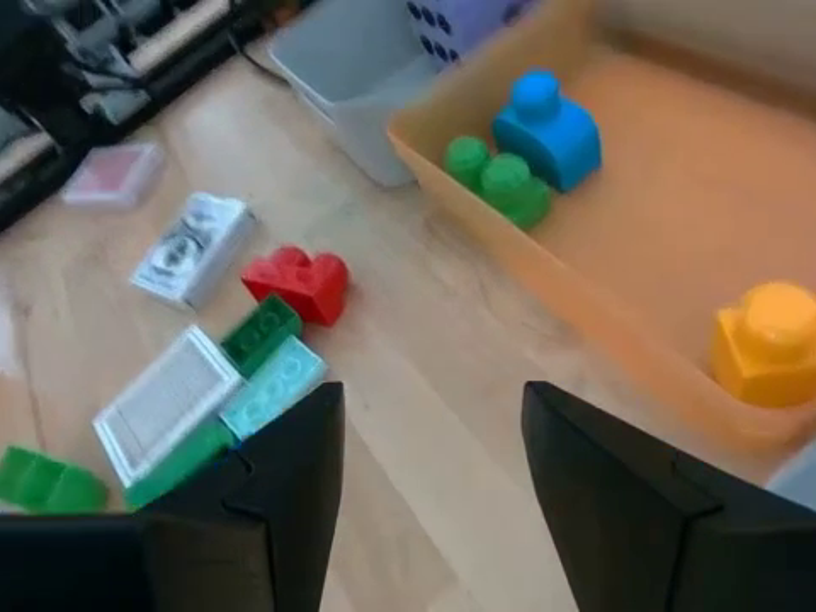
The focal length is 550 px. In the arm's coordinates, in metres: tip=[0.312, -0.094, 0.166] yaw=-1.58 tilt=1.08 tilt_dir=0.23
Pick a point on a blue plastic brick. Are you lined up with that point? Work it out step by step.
Blue plastic brick: at (548, 126)
Where the gripper would land if it went straight down: (561, 576)
Offset right in the image ≈ 0.043 m (measured in the arm's xy plane; from this camera angle, the point appears left of the landing spot)
Offset up in the image ≈ 0.219 m
Image right, in the arm's axes = (cos(yaw), sin(yaw)) = (cos(-1.58), sin(-1.58)) = (-0.009, -1.000)
Image up, in the arm's axes = (-sin(yaw), cos(yaw)) = (1.000, -0.009)
Move = offset right · image right + offset up · image up = 0.043 · (-0.009, -1.000) + 0.219 · (1.000, -0.009) = (0.219, -0.045) m
New position = tip + move = (0.312, -0.094) + (0.219, -0.045) = (0.531, -0.139) m
Length of the move = √(0.219² + (-0.045)²) = 0.224 m
Lined up (within 0.02 m)? 0.224 ≥ 0.02, so no
